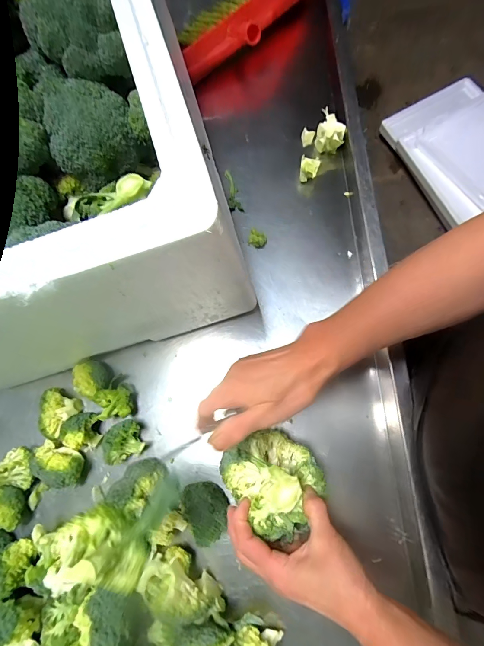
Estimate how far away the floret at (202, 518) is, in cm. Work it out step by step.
Endpoints: (205, 481), (205, 546)
True span: about 8.0 cm
Span in the image = 546 - 481 = 65 px
Focal length: about 330 px
Depth = focal length * true span / span in the image = 330 * 8.0 / 65 = 40.6 cm
